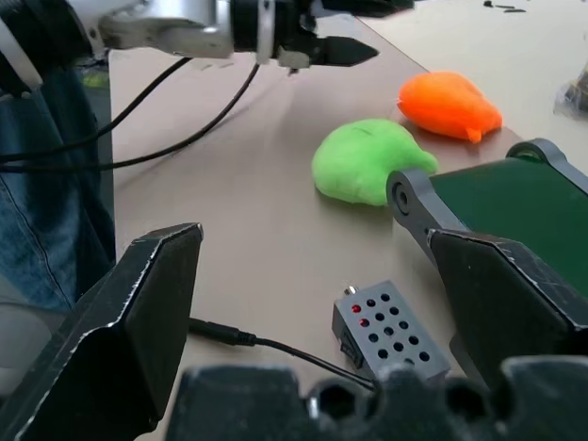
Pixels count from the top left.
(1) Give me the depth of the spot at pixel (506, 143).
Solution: The spot at pixel (506, 143) lies at roughly 34.9 cm from the camera.
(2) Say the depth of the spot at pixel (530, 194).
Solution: The range from the camera to the spot at pixel (530, 194) is 22.4 cm.
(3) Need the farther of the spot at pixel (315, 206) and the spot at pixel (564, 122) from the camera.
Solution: Of the spot at pixel (315, 206) and the spot at pixel (564, 122), the more distant from the viewpoint is the spot at pixel (564, 122).
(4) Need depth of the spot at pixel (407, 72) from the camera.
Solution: From the lens, the spot at pixel (407, 72) is about 44.8 cm away.
